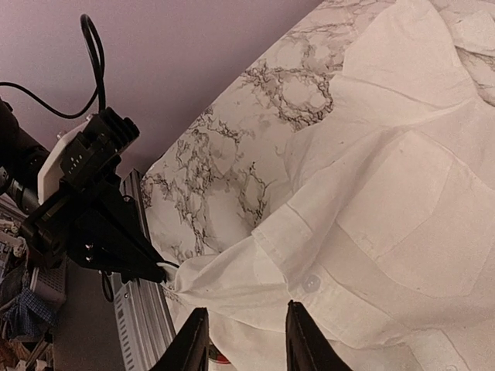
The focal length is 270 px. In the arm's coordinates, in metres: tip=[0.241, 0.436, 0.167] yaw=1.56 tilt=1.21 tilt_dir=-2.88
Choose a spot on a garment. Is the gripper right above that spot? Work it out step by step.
Garment: pixel (404, 216)
Spot straight below the gripper: (347, 333)
Error right in the image ≈ 0.073 m
Error up in the image ≈ 0.076 m
Image right, in the arm's axes = (cos(yaw), sin(yaw)) = (cos(1.56), sin(1.56)) = (0.011, 1.000)
Image up, in the arm's axes = (-sin(yaw), cos(yaw)) = (-1.000, 0.011)
Move = error right × image right + error up × image up = 0.073 × (0.011, 1.000) + 0.076 × (-1.000, 0.011) = (-0.075, 0.074) m
Target = tip + move = (0.241, 0.436) + (-0.075, 0.074) = (0.166, 0.510) m
Distance to move = √((-0.075)² + 0.074²) = 0.105 m
Lined up (within 0.02 m)? 0.105 ≥ 0.02, so no
